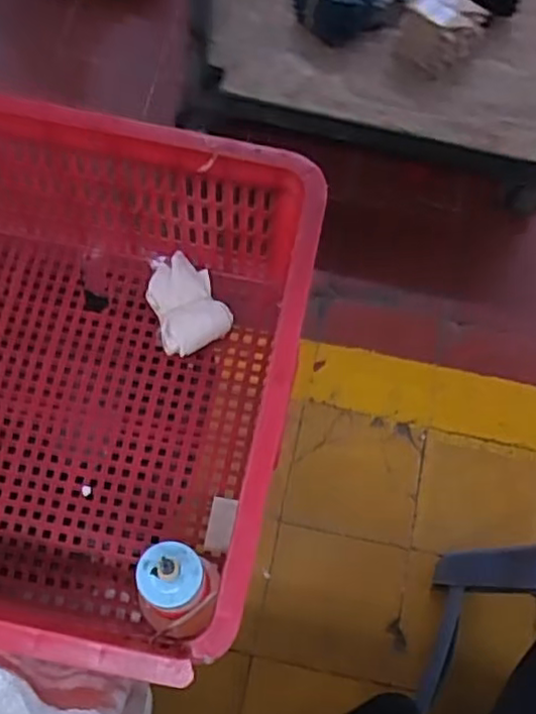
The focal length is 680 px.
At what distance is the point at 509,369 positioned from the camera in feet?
3.77

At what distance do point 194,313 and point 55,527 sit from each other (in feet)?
0.81

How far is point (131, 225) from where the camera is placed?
69.3 cm

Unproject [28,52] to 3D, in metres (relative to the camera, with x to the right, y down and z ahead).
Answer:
(-0.465, -0.581, 1.402)

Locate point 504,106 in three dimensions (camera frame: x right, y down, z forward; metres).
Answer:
(0.379, -0.396, 1.171)

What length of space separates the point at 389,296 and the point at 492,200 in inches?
9.46

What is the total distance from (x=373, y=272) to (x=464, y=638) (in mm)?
705

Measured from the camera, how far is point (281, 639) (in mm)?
935

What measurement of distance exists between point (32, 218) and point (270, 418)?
1.244ft

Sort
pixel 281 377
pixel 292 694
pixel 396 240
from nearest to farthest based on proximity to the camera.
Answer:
pixel 281 377, pixel 292 694, pixel 396 240

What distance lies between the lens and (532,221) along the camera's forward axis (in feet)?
4.10

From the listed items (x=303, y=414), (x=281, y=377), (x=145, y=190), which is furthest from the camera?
(x=303, y=414)

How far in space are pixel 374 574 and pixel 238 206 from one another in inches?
23.66

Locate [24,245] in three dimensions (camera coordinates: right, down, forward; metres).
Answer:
(-0.258, -0.115, 0.738)

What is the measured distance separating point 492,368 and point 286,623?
0.54 m

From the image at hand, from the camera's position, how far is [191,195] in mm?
644

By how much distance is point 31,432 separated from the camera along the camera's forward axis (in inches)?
25.88

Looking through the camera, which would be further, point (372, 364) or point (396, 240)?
point (396, 240)

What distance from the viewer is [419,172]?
1.20 m

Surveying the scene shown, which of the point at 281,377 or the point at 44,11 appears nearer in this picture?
the point at 281,377

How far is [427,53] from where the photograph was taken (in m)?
1.18

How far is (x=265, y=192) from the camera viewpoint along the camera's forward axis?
24.37 inches

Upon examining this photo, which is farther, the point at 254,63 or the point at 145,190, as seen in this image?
the point at 254,63
